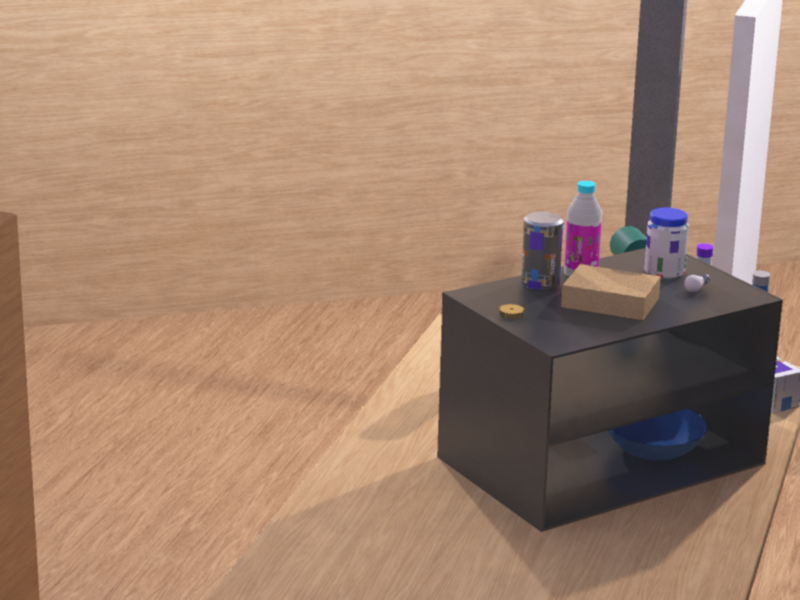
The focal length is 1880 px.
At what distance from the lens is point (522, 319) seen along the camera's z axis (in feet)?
10.044

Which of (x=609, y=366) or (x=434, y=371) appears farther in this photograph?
(x=434, y=371)

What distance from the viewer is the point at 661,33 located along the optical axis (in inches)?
176.94

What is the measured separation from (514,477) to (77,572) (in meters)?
1.526

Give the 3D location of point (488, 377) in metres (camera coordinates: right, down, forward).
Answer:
(0.145, 0.127, 3.090)

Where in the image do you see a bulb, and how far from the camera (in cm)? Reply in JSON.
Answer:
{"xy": [696, 282], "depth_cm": 317.1}

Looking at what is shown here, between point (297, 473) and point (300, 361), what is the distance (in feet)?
2.265

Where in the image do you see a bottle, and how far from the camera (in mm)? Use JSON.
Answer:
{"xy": [583, 229], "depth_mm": 3200}

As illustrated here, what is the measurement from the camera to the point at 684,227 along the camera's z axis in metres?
3.214

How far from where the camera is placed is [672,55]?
4505mm

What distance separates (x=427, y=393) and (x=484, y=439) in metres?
0.402

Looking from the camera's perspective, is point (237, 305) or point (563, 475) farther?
point (237, 305)

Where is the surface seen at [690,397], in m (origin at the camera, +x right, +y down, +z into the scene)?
(0.487, 0.163, 3.158)

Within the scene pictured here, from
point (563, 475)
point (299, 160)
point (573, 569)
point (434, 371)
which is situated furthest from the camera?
point (299, 160)

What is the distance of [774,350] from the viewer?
3.199 m

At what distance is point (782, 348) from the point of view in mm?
5524

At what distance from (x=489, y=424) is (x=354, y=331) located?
2.479 metres

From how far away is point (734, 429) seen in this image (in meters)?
3.328

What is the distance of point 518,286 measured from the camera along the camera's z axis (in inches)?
125.82
